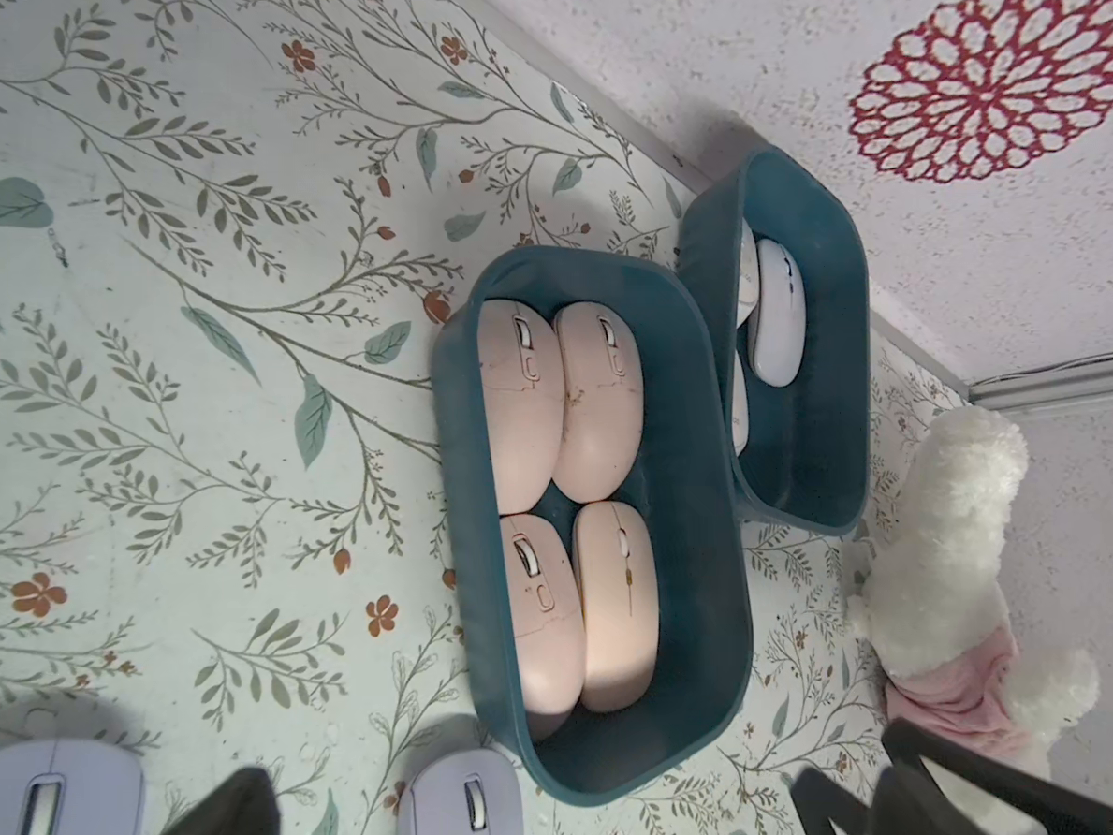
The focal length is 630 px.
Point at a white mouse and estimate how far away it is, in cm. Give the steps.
Location: (779, 321)
Edges: (771, 384), (785, 248)
Size in pixels = sqrt((785 - 771)^2 + (384 - 248)^2) = 137 px
True size ≈ 10.8 cm
Distance from the camera = focal length * true size / size in pixels = 630 * 10.8 / 137 = 49.7 cm
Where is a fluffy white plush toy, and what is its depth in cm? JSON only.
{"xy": [929, 609], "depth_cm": 48.0}
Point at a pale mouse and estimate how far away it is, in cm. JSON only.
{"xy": [604, 380], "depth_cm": 36.4}
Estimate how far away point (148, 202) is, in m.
0.260
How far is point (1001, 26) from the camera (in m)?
0.388
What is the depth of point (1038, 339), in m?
0.691
